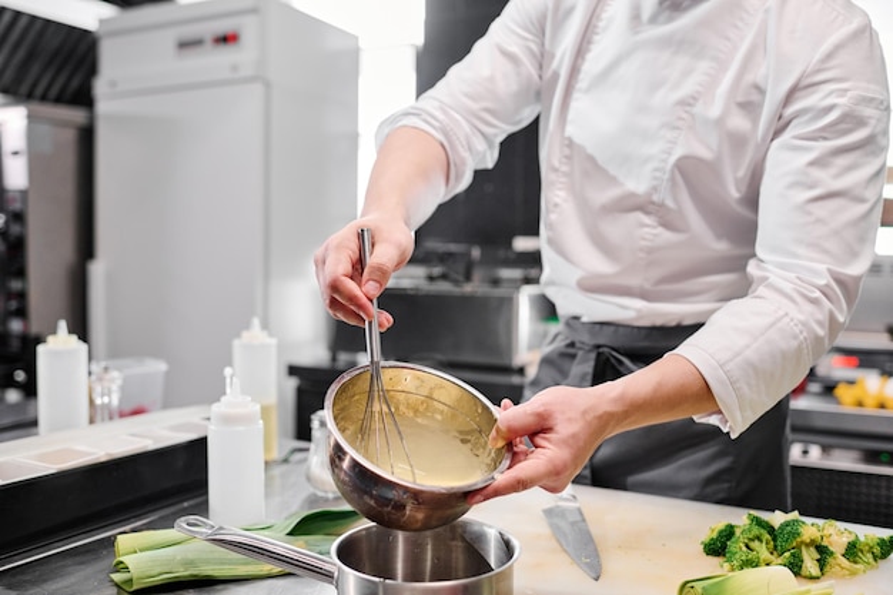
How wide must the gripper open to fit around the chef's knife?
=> 4 cm
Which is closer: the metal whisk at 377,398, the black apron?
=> the metal whisk
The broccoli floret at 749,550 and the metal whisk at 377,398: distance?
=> 42 cm
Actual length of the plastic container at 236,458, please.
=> 18 cm
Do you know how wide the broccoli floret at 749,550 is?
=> 6 cm
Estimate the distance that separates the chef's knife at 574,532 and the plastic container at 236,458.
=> 39 cm
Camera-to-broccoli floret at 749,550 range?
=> 135 cm
